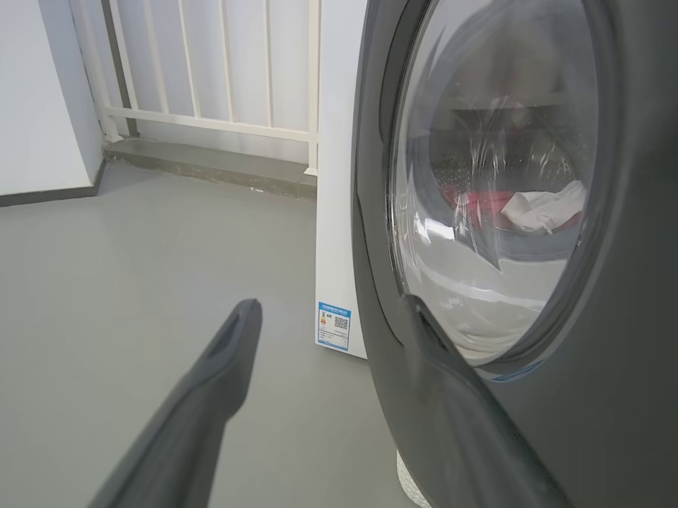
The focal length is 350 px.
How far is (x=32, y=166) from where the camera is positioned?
1.29 meters

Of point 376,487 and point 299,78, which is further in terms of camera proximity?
point 299,78

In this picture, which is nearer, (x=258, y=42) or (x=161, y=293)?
(x=161, y=293)

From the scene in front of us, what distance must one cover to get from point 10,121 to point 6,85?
0.416 ft

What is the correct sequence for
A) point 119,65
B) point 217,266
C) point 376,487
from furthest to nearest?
point 119,65
point 217,266
point 376,487

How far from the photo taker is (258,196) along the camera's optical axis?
4.556 feet

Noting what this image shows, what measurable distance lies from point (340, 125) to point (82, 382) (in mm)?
650

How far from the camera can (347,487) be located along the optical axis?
0.49 metres

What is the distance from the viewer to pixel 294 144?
4.614 feet

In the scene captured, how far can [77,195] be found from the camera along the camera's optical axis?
1382mm

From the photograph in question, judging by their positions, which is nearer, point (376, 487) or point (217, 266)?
point (376, 487)

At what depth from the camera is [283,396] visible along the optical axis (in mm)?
621

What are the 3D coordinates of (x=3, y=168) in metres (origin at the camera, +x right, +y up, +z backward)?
(-1.284, 0.328, -1.249)

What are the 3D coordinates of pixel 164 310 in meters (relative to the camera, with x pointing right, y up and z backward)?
(-0.409, -0.133, -0.805)

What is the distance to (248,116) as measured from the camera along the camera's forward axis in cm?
134.3

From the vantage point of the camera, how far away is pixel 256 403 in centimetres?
60.4

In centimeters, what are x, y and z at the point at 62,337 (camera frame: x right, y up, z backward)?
(-59.1, -18.0, -71.9)

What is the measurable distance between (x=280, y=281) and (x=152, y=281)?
335 millimetres

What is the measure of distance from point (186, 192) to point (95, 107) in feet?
2.08

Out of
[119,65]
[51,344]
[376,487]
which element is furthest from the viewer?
[119,65]

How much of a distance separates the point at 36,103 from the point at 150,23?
511 millimetres

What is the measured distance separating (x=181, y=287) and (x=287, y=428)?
0.49 meters

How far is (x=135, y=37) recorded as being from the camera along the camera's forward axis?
1.29 meters
